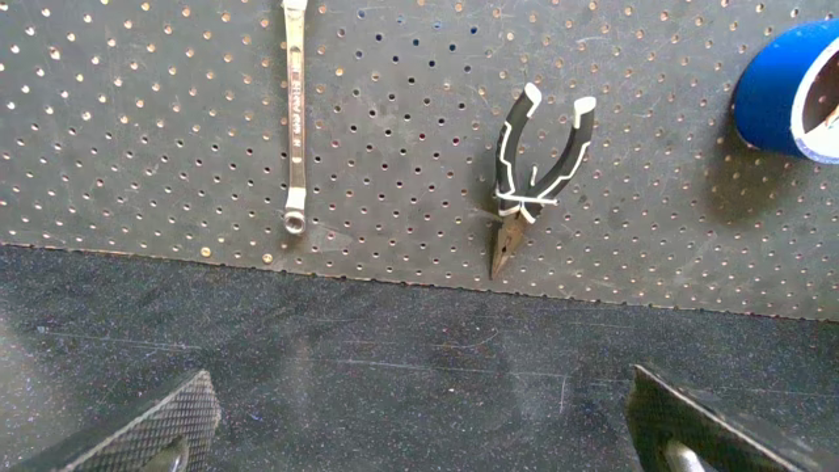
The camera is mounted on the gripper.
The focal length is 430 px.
The fingertips would come level with the wrench near column 295, row 118 after a forward move of 23.7 cm.
In the end effector's own frame, reaching the tape roll near column 793, row 92 takes a move of 23.3 cm to the right, 3.6 cm up and 23.2 cm forward.
To line up with the wrench near column 295, row 118, the gripper must shift left.
To bring the jaws onto the wrench near column 295, row 118 vertically in the wrist view, the gripper should travel 1.4 cm up.
